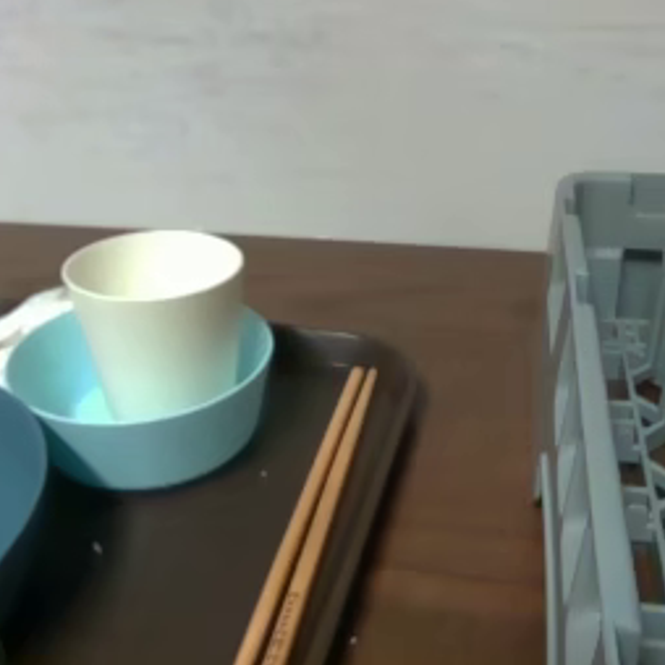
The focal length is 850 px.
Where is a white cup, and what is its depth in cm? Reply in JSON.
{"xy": [181, 375], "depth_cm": 35.9}
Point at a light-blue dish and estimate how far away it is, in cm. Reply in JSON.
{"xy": [116, 454], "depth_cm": 35.2}
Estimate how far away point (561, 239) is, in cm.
38.9
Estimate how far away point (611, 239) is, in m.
0.47
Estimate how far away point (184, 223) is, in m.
0.64
